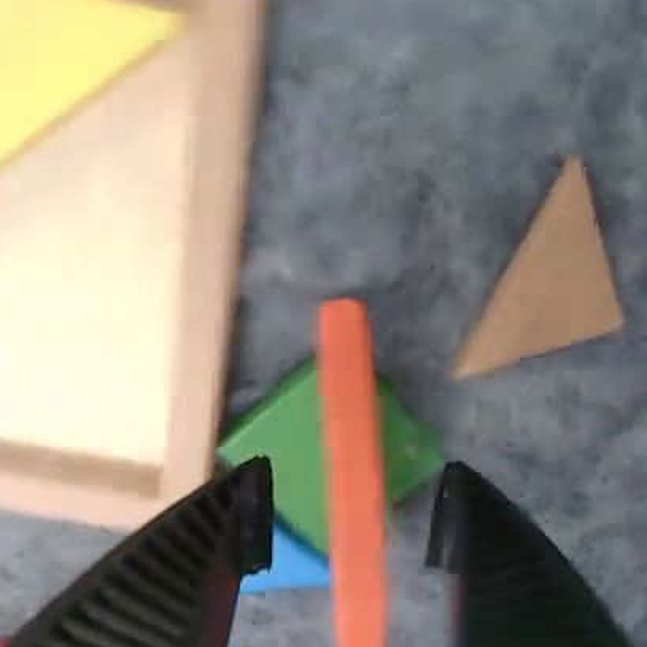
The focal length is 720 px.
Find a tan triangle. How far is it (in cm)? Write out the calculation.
Pixel: (539, 293)
Edge pixels: (508, 263), (621, 326)
Apparent span = sqrt((621 - 508)^2 + (326 - 263)^2) = 129 px
True span: about 2.6 cm
Distance = focal length * true span / apparent span = 720 * 2.6 / 129 = 14.5 cm
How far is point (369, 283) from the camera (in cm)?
14.8
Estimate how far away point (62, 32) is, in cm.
12.5
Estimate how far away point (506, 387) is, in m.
0.155
